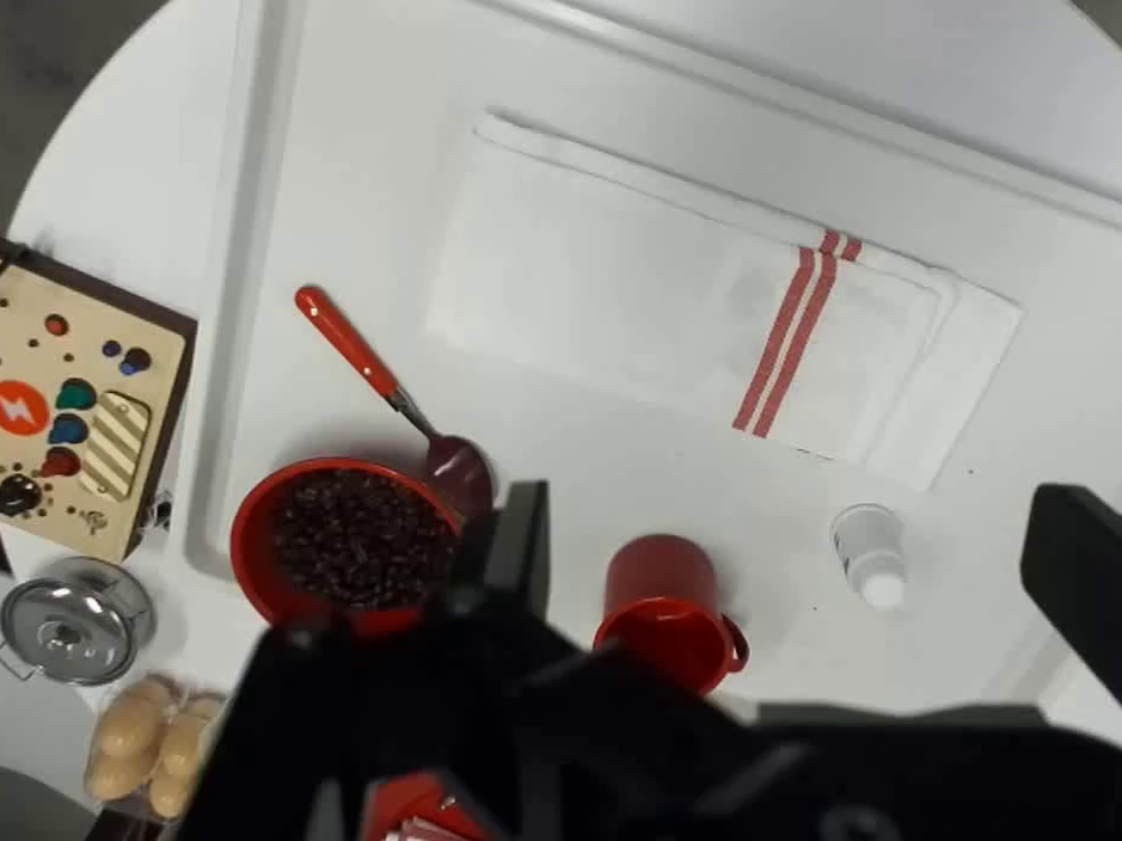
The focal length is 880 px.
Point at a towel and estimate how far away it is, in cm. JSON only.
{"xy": [647, 287], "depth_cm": 55.3}
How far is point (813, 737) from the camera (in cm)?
9.5
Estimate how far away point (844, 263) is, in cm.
53.6
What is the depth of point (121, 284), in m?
0.569
